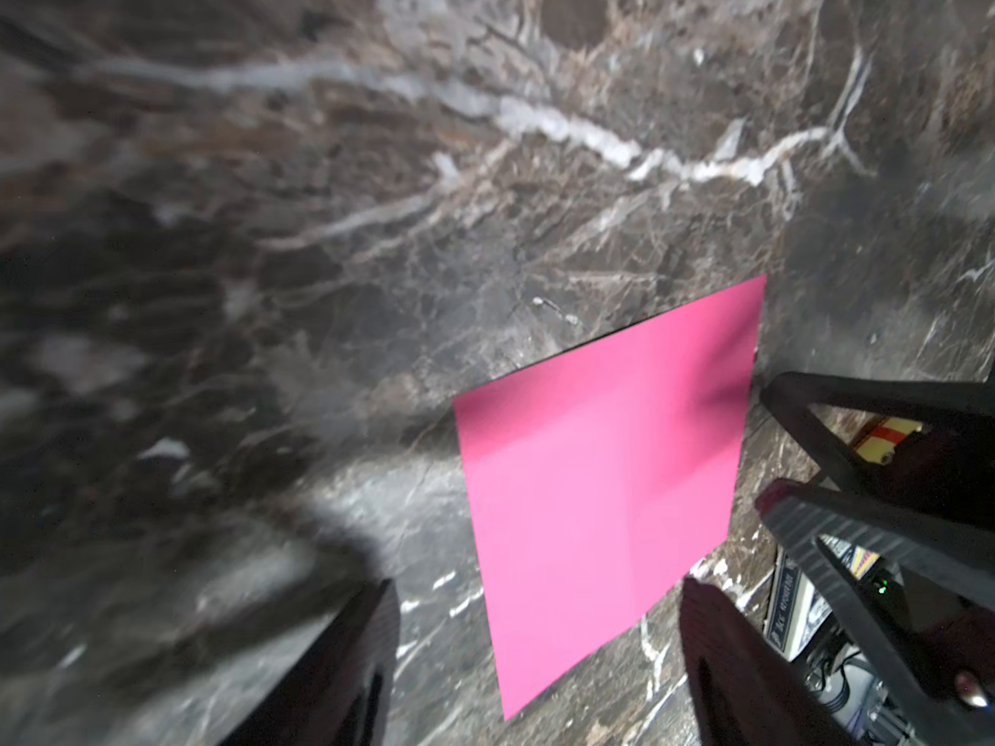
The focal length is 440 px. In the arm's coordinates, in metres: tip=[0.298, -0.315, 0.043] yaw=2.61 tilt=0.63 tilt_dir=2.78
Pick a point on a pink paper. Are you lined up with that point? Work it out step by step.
Pink paper: pixel (599, 439)
Where the gripper would land, going straight down: (483, 530)
Offset right in the picture ≈ 0.038 m
Offset up in the picture ≈ 0.013 m
Picture right, in the arm's axes = (cos(yaw), sin(yaw)) = (cos(2.61), sin(2.61)) = (-0.862, 0.507)
Picture up, in the arm's axes = (-sin(yaw), cos(yaw)) = (-0.507, -0.862)
Move = offset right · picture right + offset up · picture up = 0.038 · (-0.862, 0.507) + 0.013 · (-0.507, -0.862) = (-0.039, 0.008) m
New position = tip + move = (0.298, -0.315) + (-0.039, 0.008) = (0.259, -0.307) m
Distance to move = √((-0.039)² + 0.008²) = 0.040 m
Lined up (within 0.02 m)? 0.040 ≥ 0.02, so no
